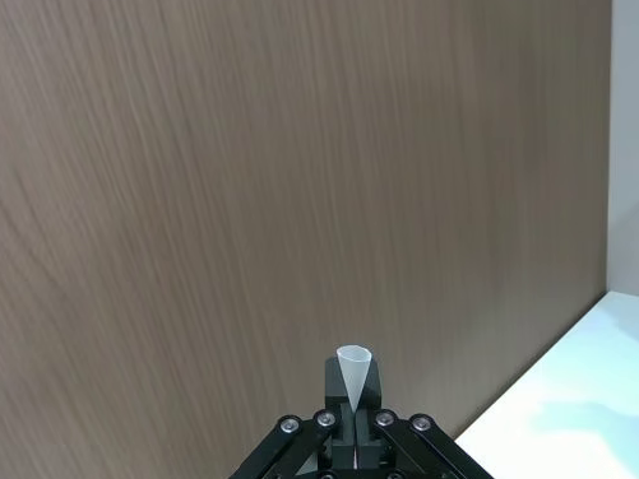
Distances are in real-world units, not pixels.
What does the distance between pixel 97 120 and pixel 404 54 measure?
233 mm

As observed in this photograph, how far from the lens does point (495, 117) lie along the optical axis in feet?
1.559

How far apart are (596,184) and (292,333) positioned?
1.640 ft

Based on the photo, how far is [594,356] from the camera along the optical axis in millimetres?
604

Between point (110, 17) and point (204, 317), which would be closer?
point (110, 17)

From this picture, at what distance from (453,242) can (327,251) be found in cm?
15.4

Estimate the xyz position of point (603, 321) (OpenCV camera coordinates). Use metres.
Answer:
(0.392, 0.113, 0.672)

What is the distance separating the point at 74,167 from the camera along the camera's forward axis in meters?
0.252

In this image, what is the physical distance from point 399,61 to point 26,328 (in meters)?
0.304

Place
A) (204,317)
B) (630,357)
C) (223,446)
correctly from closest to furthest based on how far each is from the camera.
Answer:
(204,317) → (223,446) → (630,357)

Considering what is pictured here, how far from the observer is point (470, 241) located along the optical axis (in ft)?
1.574

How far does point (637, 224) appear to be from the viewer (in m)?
0.675

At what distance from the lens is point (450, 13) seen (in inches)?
16.21

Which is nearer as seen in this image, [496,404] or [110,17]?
[110,17]

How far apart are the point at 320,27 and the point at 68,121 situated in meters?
0.170

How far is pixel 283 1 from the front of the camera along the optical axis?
31.3 cm

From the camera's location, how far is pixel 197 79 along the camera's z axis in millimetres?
285

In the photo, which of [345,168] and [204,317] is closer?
[204,317]

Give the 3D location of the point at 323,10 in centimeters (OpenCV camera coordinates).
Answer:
(0.3, -14.8, 33.2)

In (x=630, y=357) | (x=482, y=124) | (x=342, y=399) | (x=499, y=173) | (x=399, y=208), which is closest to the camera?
(x=342, y=399)

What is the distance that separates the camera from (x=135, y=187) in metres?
0.272

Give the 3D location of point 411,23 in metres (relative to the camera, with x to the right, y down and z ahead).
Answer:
(0.070, -0.163, 0.385)

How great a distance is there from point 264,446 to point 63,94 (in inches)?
7.63
